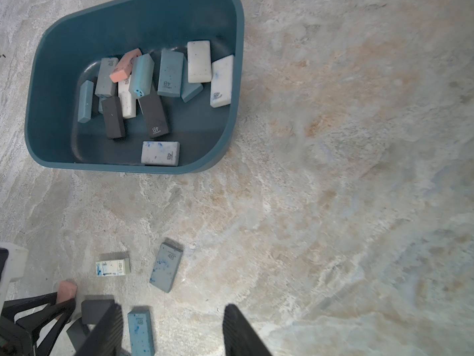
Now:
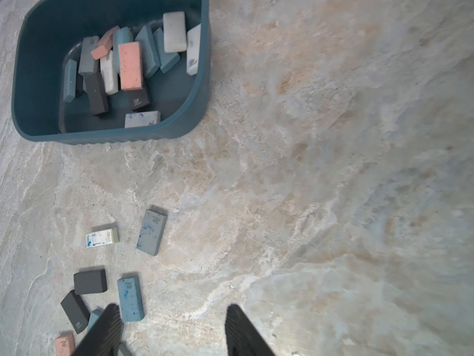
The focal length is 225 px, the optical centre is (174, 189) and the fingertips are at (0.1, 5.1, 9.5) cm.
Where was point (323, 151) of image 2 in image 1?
[352, 201]
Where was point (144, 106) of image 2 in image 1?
[163, 135]
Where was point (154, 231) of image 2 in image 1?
[169, 267]
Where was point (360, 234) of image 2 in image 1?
[389, 292]
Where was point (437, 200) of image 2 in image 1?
[473, 267]
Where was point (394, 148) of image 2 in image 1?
[428, 206]
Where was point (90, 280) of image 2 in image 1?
[99, 311]
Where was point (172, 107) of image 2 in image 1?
[192, 140]
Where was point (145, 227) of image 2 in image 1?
[160, 262]
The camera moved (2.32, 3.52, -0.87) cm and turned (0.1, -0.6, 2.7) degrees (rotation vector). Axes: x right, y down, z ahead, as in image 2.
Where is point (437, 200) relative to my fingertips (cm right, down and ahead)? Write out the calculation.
In image 1: (473, 267)
Lens distortion: small, but non-square pixels can throw off triangulation
Depth by eye ≈ 17.2 cm
Right of the camera = (x - centre x) × depth / focal length = (437 - 174) × 17.2 / 225 = 20.1 cm
Down from the camera = (y - centre y) × depth / focal length = (200 - 189) × 17.2 / 225 = 0.8 cm
From the fingertips = (right, down, depth) - fingertips = (20.1, 0.8, 17.2) - (0.1, 5.1, 9.5) = (20.0, -4.3, 7.7) cm
Between the fingers? no
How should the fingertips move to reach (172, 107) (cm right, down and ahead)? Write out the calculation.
In image 1: (192, 140)
Lens distortion: small, but non-square pixels can throw off triangulation
Depth by eye ≈ 26.1 cm
Right of the camera ≈ -0.3 cm
Down from the camera ≈ -8.8 cm
From the fingertips = (right, down, depth) - fingertips = (-0.3, -8.8, 26.1) - (0.1, 5.1, 9.5) = (-0.4, -13.9, 16.6) cm
Between the fingers? no
